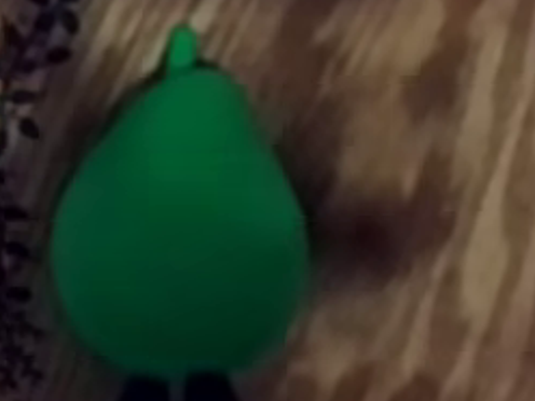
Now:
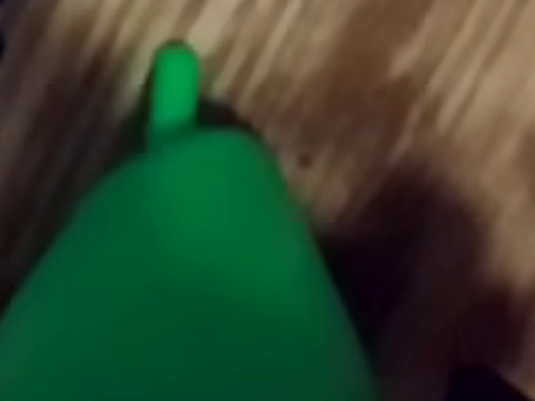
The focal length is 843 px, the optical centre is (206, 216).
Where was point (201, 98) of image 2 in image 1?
[198, 56]
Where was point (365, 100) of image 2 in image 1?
[300, 58]
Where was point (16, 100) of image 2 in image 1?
[86, 58]
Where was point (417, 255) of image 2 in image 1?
[338, 158]
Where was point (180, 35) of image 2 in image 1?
[185, 21]
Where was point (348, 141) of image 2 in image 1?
[290, 84]
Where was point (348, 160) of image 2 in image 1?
[290, 97]
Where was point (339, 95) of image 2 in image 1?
[283, 56]
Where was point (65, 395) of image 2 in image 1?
[117, 198]
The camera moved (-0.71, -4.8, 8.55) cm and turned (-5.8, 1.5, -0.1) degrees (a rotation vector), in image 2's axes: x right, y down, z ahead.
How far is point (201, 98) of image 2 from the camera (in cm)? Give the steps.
Same point in image 1: (198, 56)
Lens distortion: small
Corrected for the turn = (198, 56) rotated by (5.8, -1.5, 0.1) degrees = (176, -35)
Shift in y = -35 - 98 = -133 px
Pixels from centre = -35 - 216 = -251 px
Depth = (focal length * move down - pixels from centre * move ahead) / shift = (843 * (-4.8) - (-251) * 8.55) / (-133) = (-4046.4 - (-2146.05)) / (-133) = -1900.35 / (-133) = 14.3 cm
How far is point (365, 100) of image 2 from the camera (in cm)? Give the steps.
Same point in image 1: (300, 58)
Lens distortion: small
Corrected for the turn = (300, 58) rotated by (5.8, -1.5, 0.1) degrees = (280, -32)
Shift in y = -32 - 100 = -132 px
Pixels from centre = -32 - 216 = -248 px
Depth = (focal length * move down - pixels from centre * move ahead) / shift = (843 * (-4.8) - (-248) * 8.55) / (-132) = (-4046.4 - (-2120.4)) / (-132) = -1926 / (-132) = 14.6 cm
